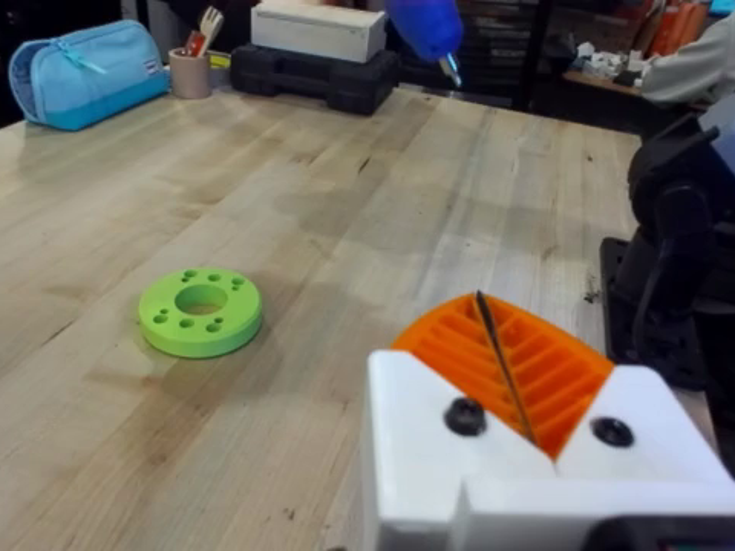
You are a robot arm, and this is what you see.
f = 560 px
Euclidean the surface at (32, 337)–the surface at (717, 161):
49 cm
Euclidean the surface at (555, 311)–the surface at (78, 323):
38 cm
Euclidean the surface at (293, 459)–the surface at (106, 29):
66 cm
front-most of the surface at (32, 337), the surface at (555, 311):
the surface at (32, 337)
